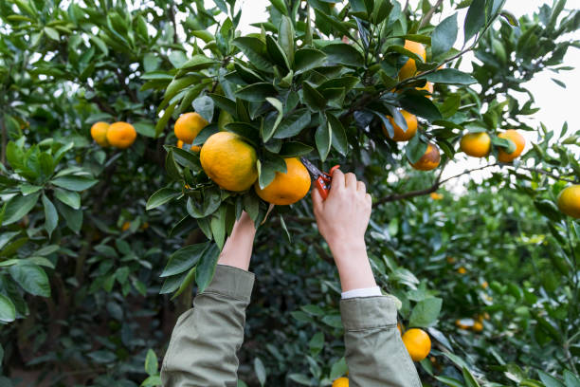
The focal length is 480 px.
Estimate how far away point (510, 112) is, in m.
1.143
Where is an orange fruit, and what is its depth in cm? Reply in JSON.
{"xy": [229, 161], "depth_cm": 67.7}
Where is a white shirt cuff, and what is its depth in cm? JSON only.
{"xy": [362, 292], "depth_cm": 79.6}
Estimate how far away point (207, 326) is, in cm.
77.2
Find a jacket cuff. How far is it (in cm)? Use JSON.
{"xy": [368, 312], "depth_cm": 77.7}
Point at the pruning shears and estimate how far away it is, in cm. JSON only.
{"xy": [320, 177], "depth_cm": 85.0}
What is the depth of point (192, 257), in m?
0.767
